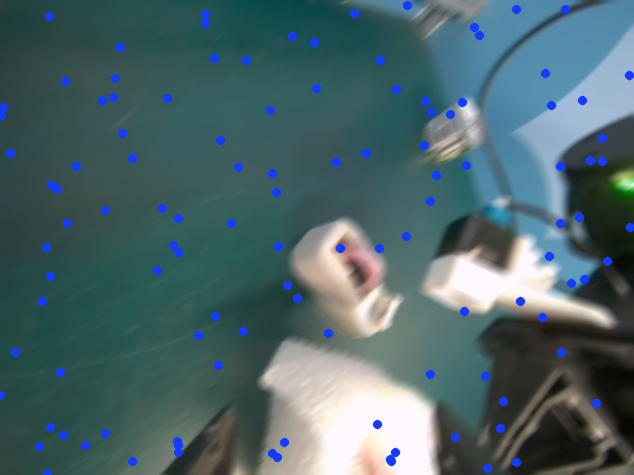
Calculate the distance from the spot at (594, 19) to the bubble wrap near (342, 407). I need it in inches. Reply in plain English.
About 24.3 inches, straight-line.

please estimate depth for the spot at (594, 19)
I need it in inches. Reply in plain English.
It's 15.0 inches away.

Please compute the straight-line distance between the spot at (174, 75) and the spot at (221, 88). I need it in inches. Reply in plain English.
Around 1.4 inches, point to point.

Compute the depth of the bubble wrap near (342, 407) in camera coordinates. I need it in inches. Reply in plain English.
Around 6.5 inches.

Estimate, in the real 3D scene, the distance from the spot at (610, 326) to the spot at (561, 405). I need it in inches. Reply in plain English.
About 1.8 inches.

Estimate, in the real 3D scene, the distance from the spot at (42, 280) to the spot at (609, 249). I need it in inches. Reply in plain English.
Straight line: 13.2 inches.

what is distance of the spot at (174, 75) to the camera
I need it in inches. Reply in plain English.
The depth is 8.9 inches.

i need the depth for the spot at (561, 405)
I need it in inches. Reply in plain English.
I'd estimate 5.2 inches.

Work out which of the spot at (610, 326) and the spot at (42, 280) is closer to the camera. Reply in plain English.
Going with the spot at (610, 326).

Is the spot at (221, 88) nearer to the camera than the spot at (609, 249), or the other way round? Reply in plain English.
The spot at (609, 249) is nearer.

